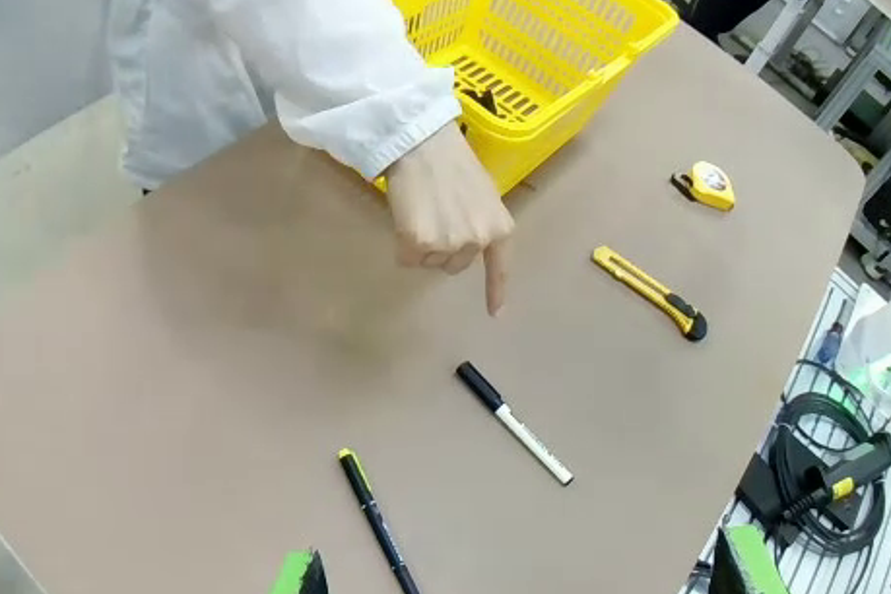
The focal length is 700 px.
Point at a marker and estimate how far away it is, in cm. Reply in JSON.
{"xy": [466, 371], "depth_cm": 60.3}
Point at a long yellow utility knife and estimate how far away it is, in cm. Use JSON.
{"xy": [692, 323], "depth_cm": 71.3}
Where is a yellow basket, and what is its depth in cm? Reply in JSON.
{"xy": [505, 2], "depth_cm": 77.9}
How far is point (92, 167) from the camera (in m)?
1.707
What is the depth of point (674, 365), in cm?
69.3
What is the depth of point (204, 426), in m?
0.519
